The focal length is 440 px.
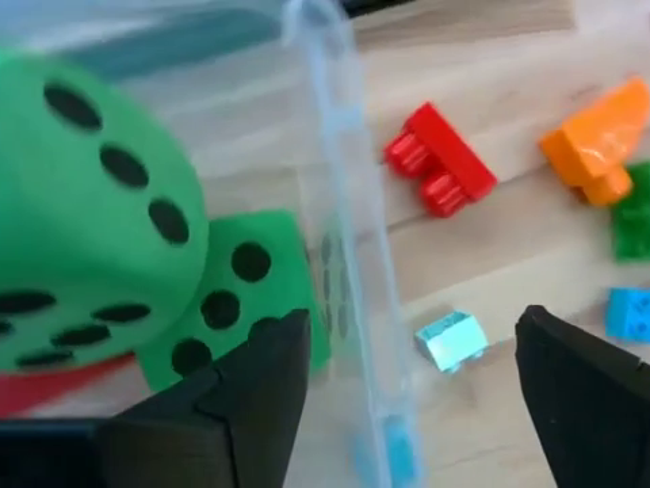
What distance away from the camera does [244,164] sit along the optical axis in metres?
0.276

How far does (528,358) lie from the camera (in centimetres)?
9.1

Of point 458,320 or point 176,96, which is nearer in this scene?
point 458,320

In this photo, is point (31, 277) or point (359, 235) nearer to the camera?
point (31, 277)

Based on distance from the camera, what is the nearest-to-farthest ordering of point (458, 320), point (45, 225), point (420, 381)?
1. point (45, 225)
2. point (458, 320)
3. point (420, 381)

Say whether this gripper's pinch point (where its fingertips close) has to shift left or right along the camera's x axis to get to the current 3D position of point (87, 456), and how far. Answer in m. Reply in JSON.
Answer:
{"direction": "left", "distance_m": 0.041}

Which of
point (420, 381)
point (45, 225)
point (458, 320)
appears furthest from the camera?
point (420, 381)

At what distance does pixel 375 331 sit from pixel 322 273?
49mm

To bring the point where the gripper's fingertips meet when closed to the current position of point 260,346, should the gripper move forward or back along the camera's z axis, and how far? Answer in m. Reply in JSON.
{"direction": "back", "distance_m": 0.023}

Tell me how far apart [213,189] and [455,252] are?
0.510ft

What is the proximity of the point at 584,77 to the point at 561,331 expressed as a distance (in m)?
0.268

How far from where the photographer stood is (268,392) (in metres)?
0.076

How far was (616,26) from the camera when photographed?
0.282 m

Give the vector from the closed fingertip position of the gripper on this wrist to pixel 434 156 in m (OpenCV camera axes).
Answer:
(0.041, -0.070, 0.140)

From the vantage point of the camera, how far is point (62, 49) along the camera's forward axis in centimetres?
26.6

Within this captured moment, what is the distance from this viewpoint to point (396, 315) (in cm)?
27.0

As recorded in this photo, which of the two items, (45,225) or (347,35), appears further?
(347,35)

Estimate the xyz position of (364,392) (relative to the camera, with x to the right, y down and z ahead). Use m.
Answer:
(0.025, 0.091, 0.267)

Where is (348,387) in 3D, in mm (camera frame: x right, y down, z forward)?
(15, 88, 268)

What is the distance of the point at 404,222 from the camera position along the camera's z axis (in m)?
0.274

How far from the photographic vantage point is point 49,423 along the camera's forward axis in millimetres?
38

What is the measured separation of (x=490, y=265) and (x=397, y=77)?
0.135m

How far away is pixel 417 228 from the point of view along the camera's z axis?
27.4 centimetres

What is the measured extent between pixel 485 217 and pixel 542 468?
0.539 feet

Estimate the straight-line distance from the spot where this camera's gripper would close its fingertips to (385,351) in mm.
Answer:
169

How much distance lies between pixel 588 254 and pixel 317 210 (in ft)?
0.591

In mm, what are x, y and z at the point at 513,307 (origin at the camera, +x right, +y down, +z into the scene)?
(122, 41, 271)
